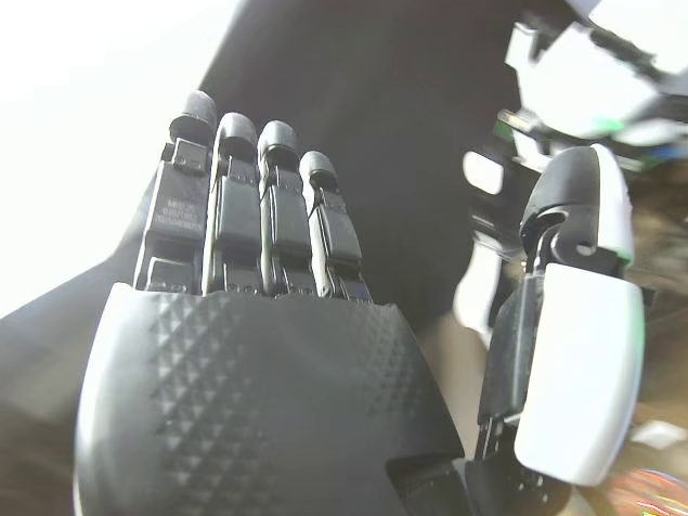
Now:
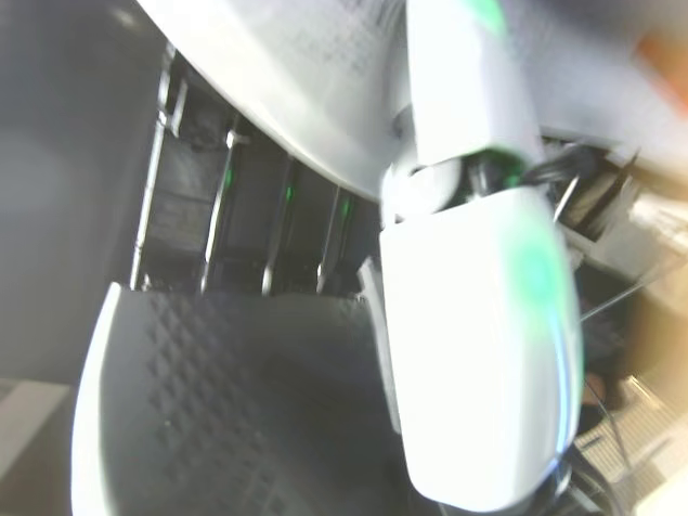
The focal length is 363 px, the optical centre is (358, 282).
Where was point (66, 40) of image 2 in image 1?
out of view
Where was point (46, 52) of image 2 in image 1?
out of view
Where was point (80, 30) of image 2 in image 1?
out of view
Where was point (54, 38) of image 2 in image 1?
out of view
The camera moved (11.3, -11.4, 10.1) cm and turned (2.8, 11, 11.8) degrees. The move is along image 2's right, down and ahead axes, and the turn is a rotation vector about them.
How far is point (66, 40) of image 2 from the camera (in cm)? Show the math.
In image 1: out of view, so can't triangulate
Depth ~ 55.5 cm
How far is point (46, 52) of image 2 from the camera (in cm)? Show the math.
In image 1: out of view, so can't triangulate
Depth ~ 55.2 cm
